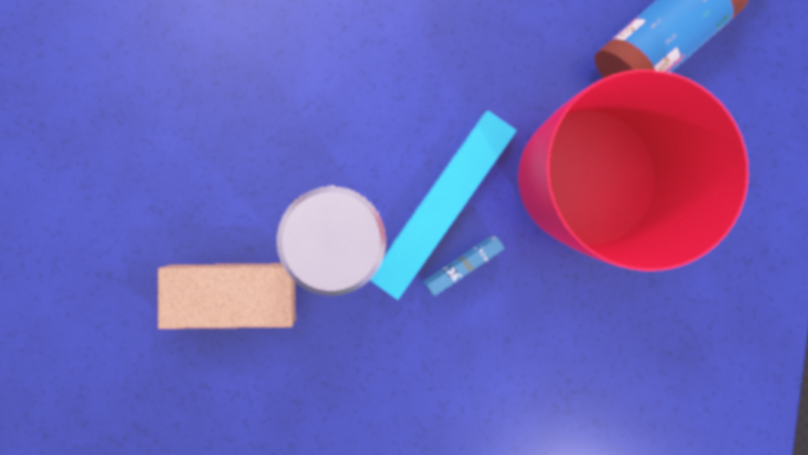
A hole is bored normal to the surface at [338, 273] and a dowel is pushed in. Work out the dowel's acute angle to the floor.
90°
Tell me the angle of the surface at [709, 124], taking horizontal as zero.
87°
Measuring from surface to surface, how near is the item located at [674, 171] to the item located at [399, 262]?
0.5 inches
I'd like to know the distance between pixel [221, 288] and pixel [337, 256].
4.8 inches
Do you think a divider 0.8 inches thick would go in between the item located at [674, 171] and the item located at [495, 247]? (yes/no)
Yes
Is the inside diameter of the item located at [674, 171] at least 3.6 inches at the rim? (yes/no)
Yes
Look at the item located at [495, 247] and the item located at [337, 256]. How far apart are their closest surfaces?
1.8 inches
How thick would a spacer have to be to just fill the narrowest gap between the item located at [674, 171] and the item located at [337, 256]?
4.5 inches
